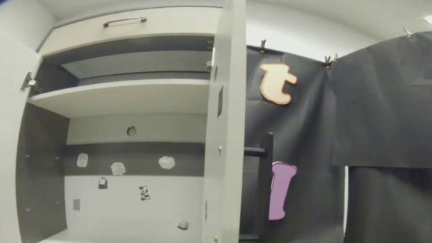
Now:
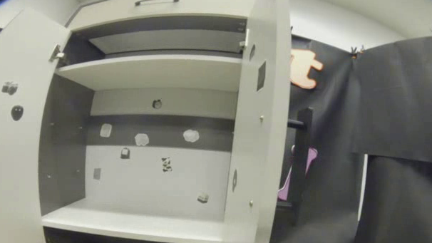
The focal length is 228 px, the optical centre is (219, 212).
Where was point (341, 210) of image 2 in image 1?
[326, 224]
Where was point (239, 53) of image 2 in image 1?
[208, 74]
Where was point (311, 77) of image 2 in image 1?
[285, 92]
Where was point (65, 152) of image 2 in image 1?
[43, 184]
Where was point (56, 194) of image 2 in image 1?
[37, 226]
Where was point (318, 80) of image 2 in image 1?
[293, 94]
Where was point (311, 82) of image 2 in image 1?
[286, 97]
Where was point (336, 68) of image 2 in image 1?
[311, 79]
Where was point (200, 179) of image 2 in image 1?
[178, 206]
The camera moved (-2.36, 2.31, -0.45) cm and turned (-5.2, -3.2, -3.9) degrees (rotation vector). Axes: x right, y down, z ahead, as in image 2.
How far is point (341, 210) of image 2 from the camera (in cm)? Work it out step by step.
Same point in image 1: (326, 224)
Lens distortion: too large to triangulate
Estimated depth ~ 104.5 cm
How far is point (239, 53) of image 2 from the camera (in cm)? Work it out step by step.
Same point in image 1: (208, 74)
Lens distortion: too large to triangulate
Estimated depth ~ 61.1 cm
